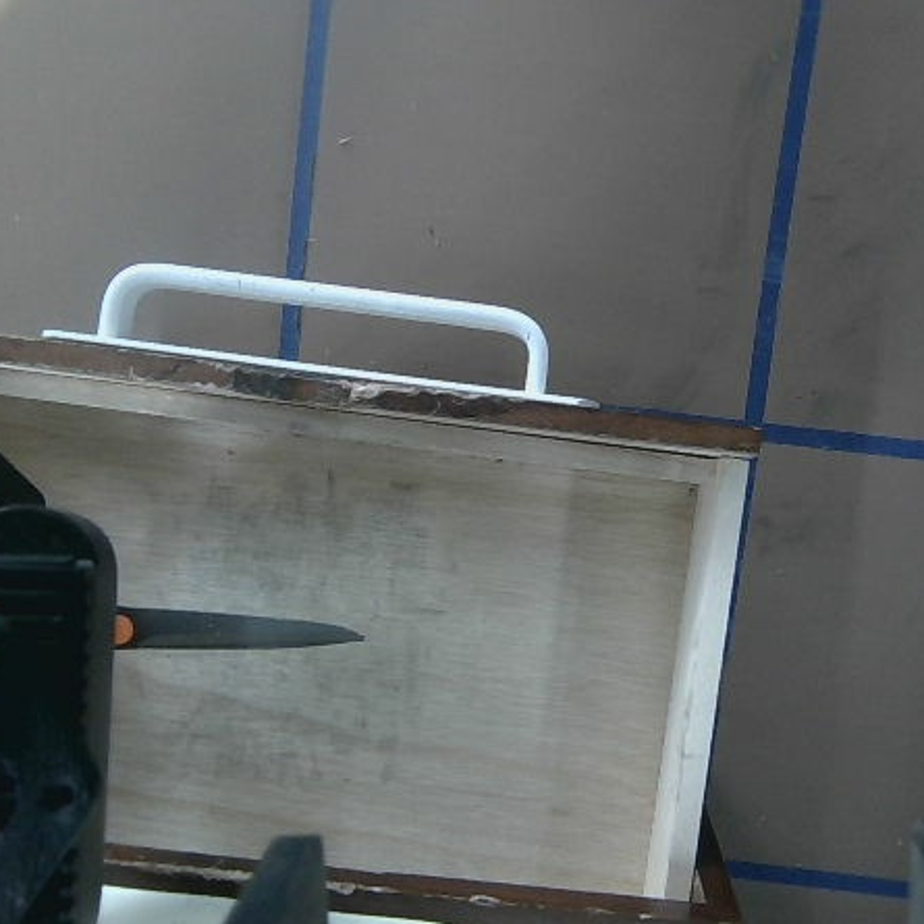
Along where the gripper points, the separation between its tips and the white bar handle is 0.201 metres.
To be in line with the white bar handle, the fingertips should slide 0.158 metres to the left.
